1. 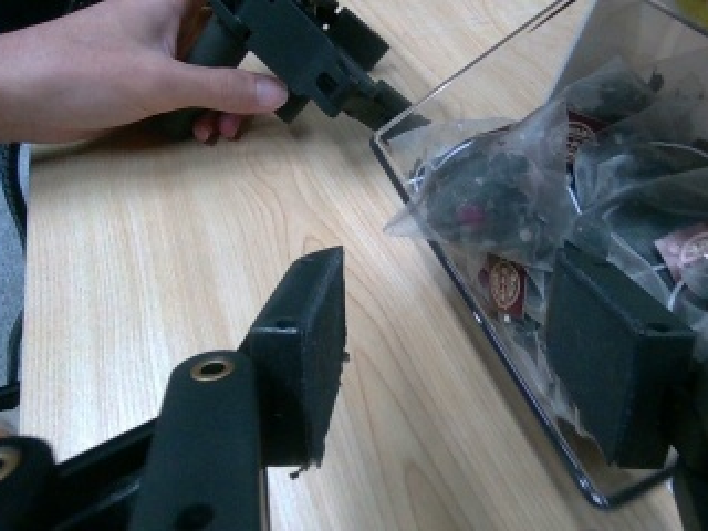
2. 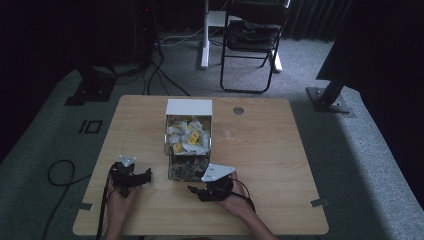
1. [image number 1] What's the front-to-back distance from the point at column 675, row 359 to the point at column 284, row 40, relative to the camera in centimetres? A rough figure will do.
Roughly 16 cm farther from the camera.
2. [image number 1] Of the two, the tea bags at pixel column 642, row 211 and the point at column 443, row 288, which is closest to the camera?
The tea bags at pixel column 642, row 211 is closer to the camera.
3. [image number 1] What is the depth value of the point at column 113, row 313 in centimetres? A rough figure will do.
Looks like 22 cm.
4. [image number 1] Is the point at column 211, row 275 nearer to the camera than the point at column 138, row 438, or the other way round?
the point at column 138, row 438
